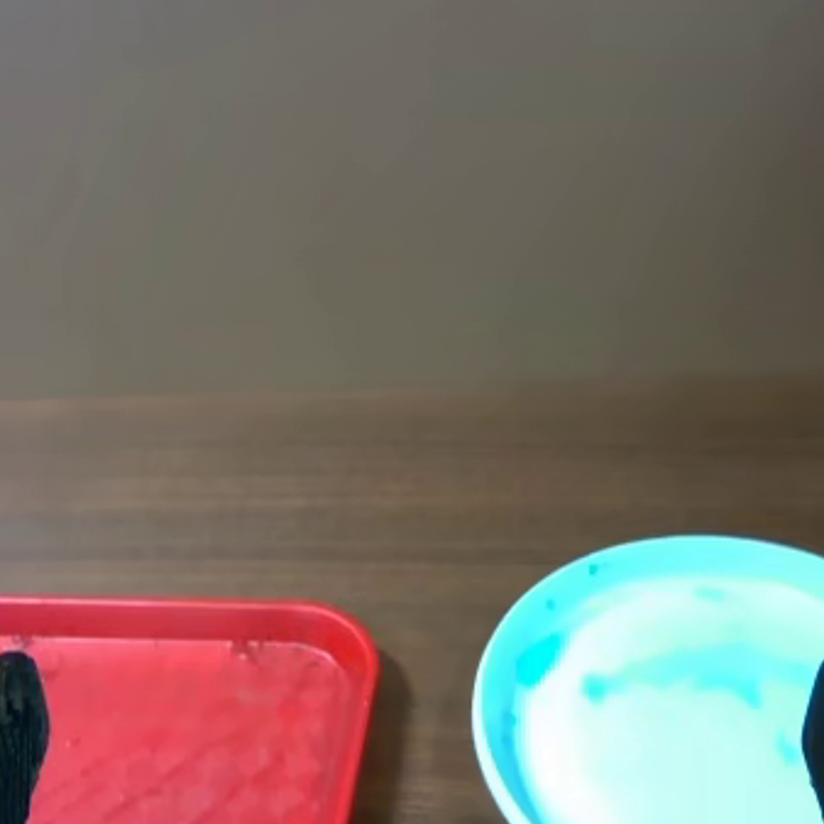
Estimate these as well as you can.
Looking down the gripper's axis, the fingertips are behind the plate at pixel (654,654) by 19.0 centimetres.
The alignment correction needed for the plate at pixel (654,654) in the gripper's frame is 9.5 centimetres to the right and 16.5 centimetres down.
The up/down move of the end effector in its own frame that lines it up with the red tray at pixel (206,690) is 18.8 centimetres down.
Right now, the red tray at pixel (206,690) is 28.5 centimetres from the gripper tips.
